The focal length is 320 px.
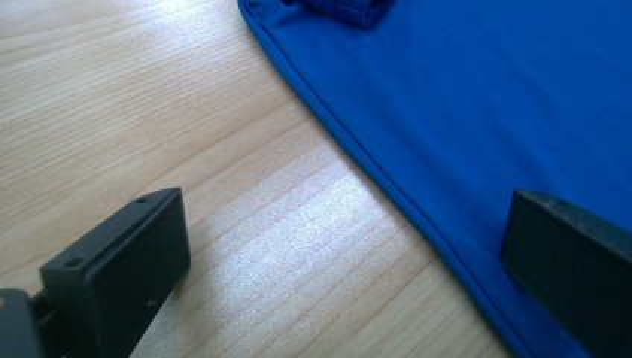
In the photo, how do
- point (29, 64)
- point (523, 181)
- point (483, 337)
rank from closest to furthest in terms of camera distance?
1. point (483, 337)
2. point (523, 181)
3. point (29, 64)

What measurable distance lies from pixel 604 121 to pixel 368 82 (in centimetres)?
8.8

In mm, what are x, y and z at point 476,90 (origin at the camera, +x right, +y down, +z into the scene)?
(63, -34, 125)

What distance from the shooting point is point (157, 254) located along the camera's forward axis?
0.230 ft

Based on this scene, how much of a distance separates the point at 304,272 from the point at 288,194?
0.084ft

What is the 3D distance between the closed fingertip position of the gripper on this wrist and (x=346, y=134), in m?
0.022

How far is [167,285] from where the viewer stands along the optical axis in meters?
0.074

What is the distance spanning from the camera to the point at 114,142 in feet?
0.375

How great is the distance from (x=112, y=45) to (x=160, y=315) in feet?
0.378

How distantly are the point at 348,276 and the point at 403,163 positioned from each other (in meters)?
0.043

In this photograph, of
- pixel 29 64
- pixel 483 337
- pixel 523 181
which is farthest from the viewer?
pixel 29 64

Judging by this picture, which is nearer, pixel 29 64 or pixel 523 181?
pixel 523 181

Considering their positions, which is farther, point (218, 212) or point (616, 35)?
point (616, 35)

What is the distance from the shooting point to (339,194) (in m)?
0.106

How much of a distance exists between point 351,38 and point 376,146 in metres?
0.054

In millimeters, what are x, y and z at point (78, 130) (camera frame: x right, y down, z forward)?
(-86, -18, 117)

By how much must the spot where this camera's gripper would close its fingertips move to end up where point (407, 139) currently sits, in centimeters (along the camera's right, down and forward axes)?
(2.3, -2.1, 0.3)

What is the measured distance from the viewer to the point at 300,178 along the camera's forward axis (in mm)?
109

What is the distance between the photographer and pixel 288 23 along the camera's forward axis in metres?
0.140

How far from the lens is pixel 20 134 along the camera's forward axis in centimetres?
11.6

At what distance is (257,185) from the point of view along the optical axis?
0.107 meters

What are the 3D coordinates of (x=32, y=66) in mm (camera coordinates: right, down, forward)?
(-116, -46, 131)

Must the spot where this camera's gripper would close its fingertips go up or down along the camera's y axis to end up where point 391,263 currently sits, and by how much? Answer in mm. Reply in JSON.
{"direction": "down", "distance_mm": 19}

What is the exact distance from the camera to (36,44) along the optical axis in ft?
0.450

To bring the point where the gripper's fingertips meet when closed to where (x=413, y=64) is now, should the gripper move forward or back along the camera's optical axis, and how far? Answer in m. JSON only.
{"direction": "forward", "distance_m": 0.019}

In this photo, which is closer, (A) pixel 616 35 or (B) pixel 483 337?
(B) pixel 483 337

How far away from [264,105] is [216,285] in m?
0.067
